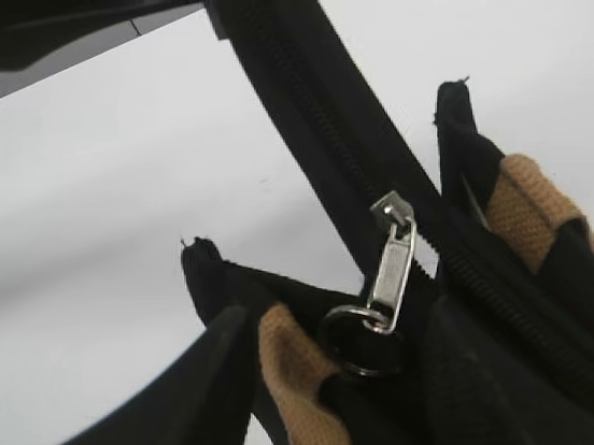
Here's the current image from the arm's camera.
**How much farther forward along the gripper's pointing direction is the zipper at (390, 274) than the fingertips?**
0.7 cm

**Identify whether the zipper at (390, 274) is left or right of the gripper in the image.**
right

